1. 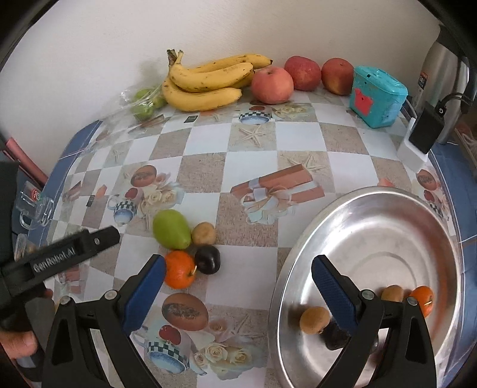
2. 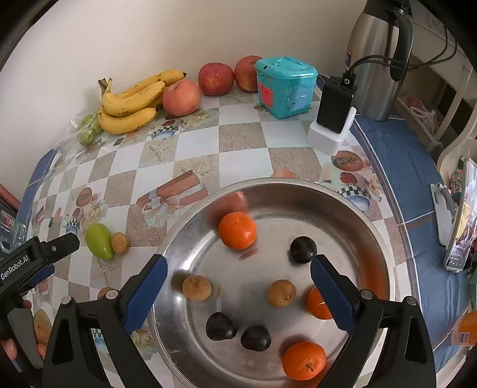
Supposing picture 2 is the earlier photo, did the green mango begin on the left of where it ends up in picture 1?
yes
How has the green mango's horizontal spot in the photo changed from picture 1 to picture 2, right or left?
left
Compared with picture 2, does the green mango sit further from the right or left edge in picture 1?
left
